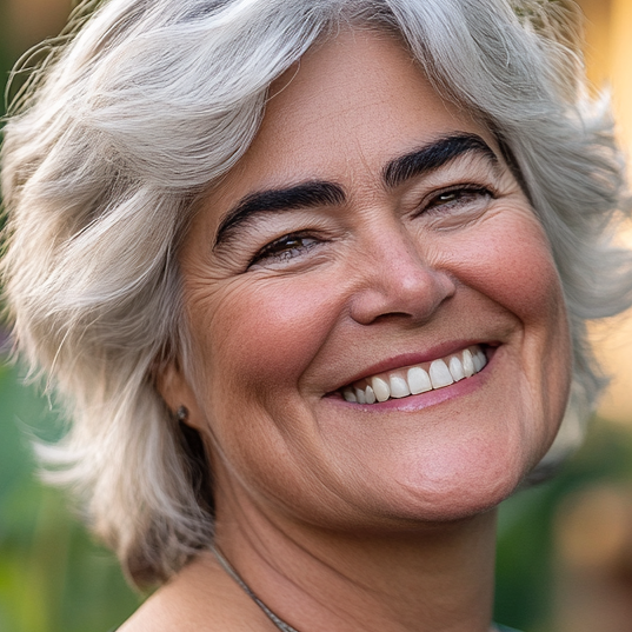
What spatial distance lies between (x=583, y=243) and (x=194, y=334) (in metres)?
0.58

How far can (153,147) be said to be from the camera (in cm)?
145

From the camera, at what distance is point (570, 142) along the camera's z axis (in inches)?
68.5

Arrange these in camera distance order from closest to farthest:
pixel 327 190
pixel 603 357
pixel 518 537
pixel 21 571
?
pixel 327 190
pixel 603 357
pixel 21 571
pixel 518 537

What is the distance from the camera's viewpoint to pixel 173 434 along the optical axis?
5.56ft

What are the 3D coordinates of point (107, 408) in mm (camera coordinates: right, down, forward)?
(-239, 108, 1701)

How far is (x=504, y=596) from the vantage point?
322cm

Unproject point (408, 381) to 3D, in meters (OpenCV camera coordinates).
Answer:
(0.09, 0.07, 1.49)

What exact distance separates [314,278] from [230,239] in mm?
95

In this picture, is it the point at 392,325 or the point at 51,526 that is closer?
the point at 392,325

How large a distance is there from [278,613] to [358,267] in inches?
15.0

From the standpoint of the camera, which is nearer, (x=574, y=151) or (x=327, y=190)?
(x=327, y=190)

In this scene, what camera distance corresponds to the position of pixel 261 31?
1458mm

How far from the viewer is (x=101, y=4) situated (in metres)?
1.62

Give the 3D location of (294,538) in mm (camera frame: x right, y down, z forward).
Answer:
(-23, 239, 1563)

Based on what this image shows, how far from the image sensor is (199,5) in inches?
58.5

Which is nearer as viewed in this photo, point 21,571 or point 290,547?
point 290,547

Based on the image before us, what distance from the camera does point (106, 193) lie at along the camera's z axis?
153cm

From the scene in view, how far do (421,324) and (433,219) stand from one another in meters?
0.12

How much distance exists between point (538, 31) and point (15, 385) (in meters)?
1.14

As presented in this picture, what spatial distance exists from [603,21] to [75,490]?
4547 mm

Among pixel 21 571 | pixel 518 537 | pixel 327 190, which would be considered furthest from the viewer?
pixel 518 537

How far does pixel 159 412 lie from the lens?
168 centimetres
